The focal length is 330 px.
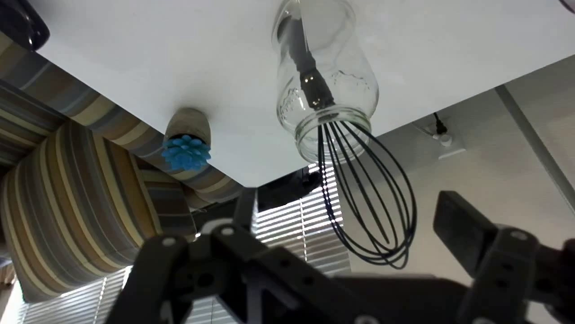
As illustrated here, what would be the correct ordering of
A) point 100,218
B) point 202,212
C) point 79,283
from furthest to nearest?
point 202,212 → point 79,283 → point 100,218

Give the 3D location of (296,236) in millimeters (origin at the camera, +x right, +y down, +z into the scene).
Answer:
(31, 237, 1074)

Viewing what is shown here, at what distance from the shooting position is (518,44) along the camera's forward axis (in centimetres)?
41.7

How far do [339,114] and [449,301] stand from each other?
17.4 cm

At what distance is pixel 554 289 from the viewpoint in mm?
113

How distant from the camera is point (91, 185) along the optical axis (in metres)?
0.694

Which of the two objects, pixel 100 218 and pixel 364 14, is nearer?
pixel 364 14

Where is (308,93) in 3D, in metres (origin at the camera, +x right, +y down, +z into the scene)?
(0.016, -0.053, 0.252)

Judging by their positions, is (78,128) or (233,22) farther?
(78,128)

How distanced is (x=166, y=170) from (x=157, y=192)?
48 mm

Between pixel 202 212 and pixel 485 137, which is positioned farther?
pixel 202 212

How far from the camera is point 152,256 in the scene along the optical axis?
3.93 inches

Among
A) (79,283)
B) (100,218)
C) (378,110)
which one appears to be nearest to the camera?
(378,110)

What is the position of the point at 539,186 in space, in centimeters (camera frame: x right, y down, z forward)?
(57.0, 5.3, 74.6)

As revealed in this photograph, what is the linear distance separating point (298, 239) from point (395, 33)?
2.598 feet

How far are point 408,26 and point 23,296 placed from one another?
1.115 meters

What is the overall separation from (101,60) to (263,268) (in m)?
0.396

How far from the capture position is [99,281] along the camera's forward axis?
1.489 meters

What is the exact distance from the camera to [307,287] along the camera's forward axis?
0.270ft

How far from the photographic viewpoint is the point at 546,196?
0.732m

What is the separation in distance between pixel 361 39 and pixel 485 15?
142 mm

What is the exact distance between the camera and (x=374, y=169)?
3.255 ft

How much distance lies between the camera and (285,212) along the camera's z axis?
114.2 centimetres
